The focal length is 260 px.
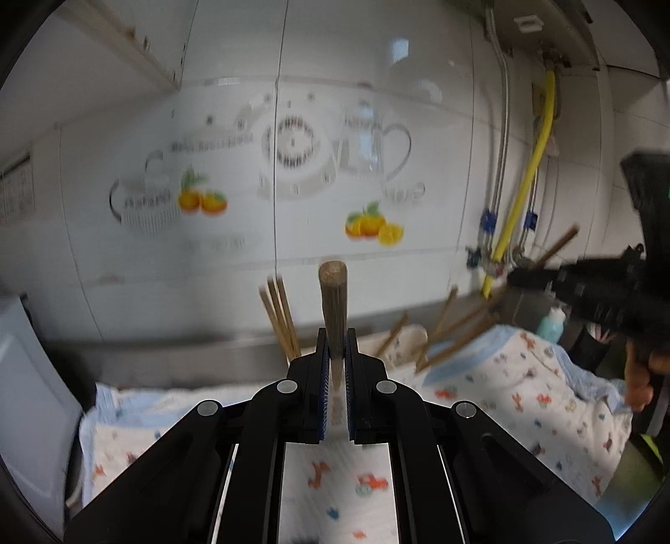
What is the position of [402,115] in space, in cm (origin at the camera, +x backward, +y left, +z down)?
(-31.7, -9.3, -22.5)

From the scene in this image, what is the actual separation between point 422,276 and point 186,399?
462 mm

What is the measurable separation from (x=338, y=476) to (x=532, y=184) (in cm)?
64.6

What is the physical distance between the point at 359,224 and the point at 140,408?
1.587 feet

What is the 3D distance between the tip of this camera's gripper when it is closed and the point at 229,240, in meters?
0.24

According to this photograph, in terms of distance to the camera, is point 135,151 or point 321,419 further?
point 135,151

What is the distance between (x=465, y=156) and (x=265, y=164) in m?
0.33

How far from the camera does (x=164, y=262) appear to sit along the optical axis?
29.3cm

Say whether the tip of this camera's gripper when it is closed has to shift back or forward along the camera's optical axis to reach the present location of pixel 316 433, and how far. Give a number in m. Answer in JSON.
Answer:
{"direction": "back", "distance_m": 0.064}

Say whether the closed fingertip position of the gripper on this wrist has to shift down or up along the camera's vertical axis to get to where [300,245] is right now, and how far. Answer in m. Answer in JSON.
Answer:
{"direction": "up", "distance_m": 0.069}

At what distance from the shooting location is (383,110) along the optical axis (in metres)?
0.31

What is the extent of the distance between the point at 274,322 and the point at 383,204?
22.9 centimetres

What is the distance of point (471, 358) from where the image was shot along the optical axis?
48.7 centimetres

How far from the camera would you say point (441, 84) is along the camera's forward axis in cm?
31.1

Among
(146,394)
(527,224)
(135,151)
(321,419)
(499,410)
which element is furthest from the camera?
(527,224)

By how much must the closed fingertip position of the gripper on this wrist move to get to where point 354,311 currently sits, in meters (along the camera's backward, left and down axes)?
(-0.302, -0.029, 0.035)

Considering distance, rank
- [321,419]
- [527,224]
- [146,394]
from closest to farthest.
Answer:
[321,419] → [146,394] → [527,224]

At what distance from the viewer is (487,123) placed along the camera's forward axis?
36.5 centimetres

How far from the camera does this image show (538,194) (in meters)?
0.49

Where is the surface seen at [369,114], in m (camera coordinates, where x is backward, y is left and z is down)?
(-0.304, -0.042, -0.213)

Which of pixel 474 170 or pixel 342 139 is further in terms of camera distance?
pixel 474 170

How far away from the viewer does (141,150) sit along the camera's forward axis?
0.22 m

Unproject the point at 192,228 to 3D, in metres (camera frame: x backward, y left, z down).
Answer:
(-0.291, 0.186, -0.054)

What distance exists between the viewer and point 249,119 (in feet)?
0.86

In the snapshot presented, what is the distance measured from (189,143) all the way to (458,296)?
1.822 ft

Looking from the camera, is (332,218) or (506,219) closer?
(332,218)

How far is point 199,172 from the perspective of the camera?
0.27 meters
